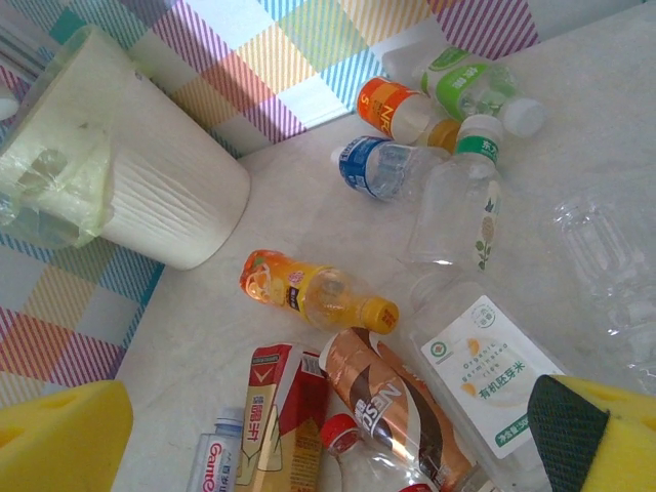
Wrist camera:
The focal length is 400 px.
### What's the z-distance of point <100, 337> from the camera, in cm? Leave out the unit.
72.7

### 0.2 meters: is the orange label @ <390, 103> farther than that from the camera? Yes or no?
yes

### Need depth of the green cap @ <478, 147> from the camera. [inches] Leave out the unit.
14.2

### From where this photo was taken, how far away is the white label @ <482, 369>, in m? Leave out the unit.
0.258

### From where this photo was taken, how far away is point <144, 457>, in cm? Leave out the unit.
52.1

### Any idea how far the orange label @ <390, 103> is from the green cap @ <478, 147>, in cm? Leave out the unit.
13.1

